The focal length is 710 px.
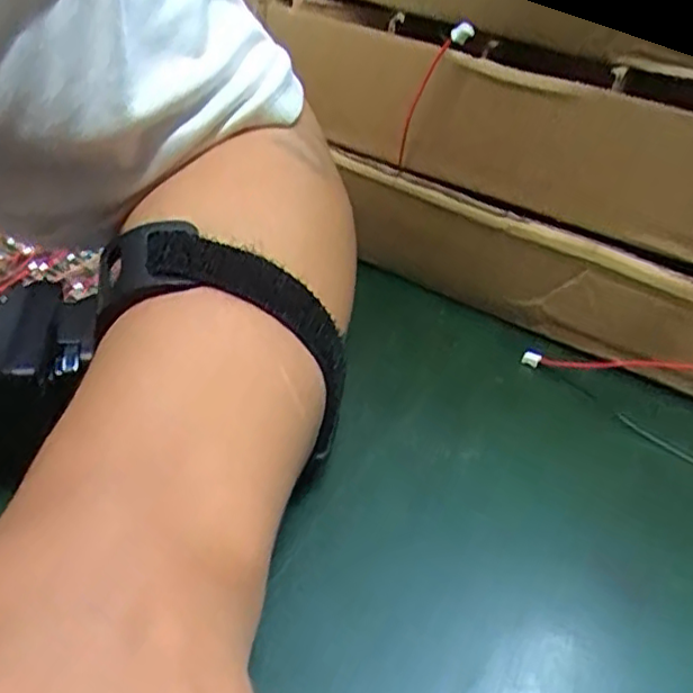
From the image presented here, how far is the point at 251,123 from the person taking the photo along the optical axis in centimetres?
25.2

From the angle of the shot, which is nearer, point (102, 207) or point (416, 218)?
point (102, 207)

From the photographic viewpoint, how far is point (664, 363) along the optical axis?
28.4cm

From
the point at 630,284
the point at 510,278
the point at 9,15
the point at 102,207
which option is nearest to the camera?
the point at 9,15

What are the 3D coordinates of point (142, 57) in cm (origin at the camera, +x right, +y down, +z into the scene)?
(-6.5, -9.2, 22.6)

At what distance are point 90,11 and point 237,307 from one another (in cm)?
10.1

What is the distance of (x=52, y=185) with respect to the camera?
25.2 centimetres

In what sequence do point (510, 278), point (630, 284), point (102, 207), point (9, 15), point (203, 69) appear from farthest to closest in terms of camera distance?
point (510, 278) → point (630, 284) → point (102, 207) → point (203, 69) → point (9, 15)

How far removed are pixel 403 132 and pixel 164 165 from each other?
0.346 feet

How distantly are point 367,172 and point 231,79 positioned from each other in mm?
97

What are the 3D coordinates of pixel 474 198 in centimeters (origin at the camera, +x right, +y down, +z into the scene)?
(5.5, -6.3, 30.4)

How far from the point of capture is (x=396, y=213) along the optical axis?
0.332 metres

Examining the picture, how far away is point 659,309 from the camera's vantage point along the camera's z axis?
0.285 meters

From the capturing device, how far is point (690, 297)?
0.277 meters

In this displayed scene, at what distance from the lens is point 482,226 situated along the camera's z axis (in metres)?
0.309

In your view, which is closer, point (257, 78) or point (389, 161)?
point (257, 78)

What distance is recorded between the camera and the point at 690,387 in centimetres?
29.8

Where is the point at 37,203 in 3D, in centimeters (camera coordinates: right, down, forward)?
(-11.4, -5.3, 26.2)

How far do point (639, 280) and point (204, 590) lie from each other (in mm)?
220

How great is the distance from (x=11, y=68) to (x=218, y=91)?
6.4 centimetres

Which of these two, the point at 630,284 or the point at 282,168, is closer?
the point at 282,168

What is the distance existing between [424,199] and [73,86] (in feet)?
0.511

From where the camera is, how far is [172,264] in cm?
20.6
